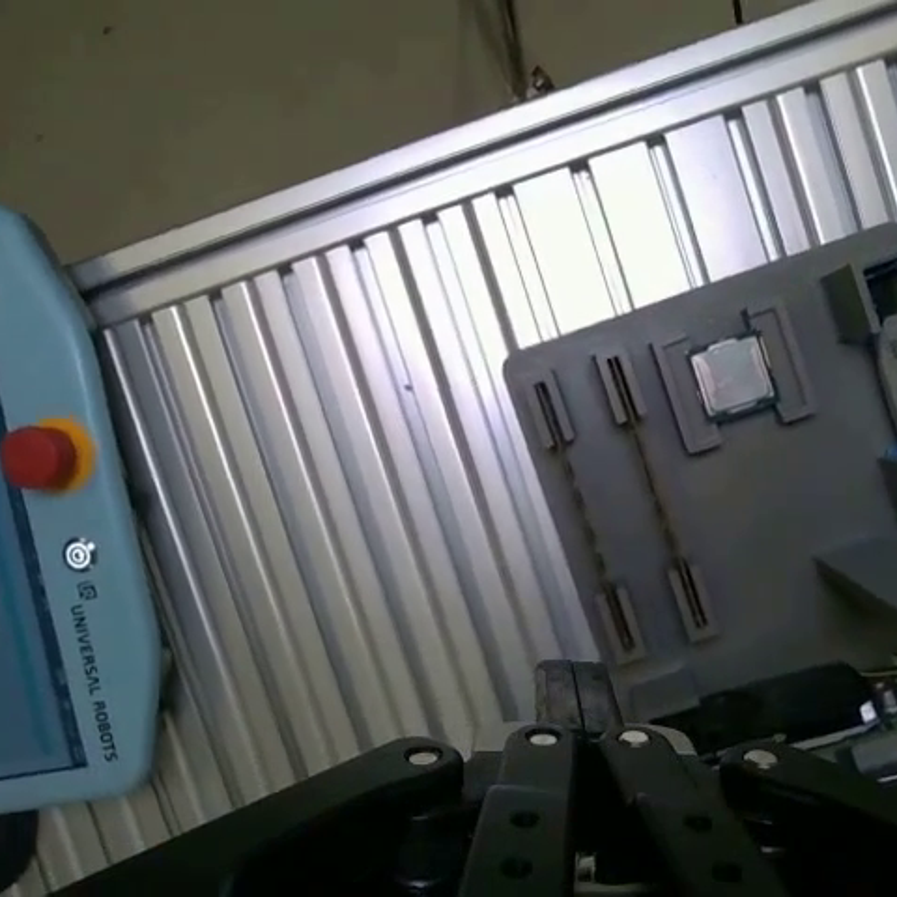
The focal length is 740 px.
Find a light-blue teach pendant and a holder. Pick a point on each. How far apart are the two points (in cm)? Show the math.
Light-blue teach pendant: pixel (4, 542), depth ≈ 36.4 cm
Holder: pixel (761, 526), depth ≈ 36.4 cm
Difference in the image plane ≈ 37.6 cm
Depth difference = 36.4 - 36.4 = 0.0 cm
Total distance = √(difference in the image plane² + depth difference²) = √(37.6² + 0.0²) = 37.6 cm
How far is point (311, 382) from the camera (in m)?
0.383
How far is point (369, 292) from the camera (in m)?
0.379
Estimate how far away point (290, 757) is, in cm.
39.6
